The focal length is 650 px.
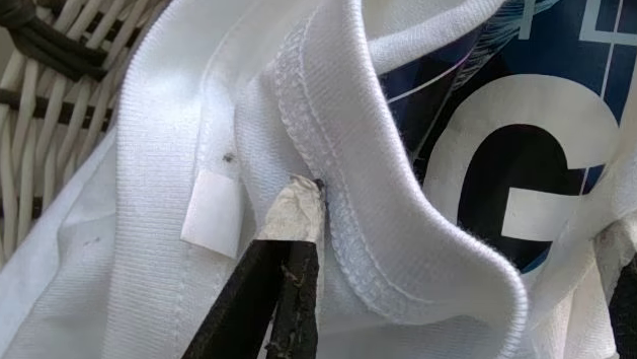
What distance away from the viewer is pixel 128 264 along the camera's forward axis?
0.129m

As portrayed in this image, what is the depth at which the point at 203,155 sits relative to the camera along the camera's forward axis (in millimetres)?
134

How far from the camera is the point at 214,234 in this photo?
127 mm

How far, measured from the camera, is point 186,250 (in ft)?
0.420

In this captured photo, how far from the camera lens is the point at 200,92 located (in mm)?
138

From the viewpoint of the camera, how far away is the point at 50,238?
0.533 feet

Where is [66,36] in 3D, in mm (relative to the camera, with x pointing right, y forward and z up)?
(-89, 256, 51)

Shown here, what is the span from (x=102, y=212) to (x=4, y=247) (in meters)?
0.140

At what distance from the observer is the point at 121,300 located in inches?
5.06

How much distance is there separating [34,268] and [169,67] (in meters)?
0.061

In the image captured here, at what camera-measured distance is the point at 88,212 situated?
0.154m

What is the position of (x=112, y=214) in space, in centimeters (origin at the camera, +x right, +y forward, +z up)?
(-4.4, 15.0, -0.7)

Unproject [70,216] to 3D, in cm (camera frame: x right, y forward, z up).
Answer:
(-5.5, 15.7, -0.8)

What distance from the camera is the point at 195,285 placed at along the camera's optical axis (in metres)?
0.127
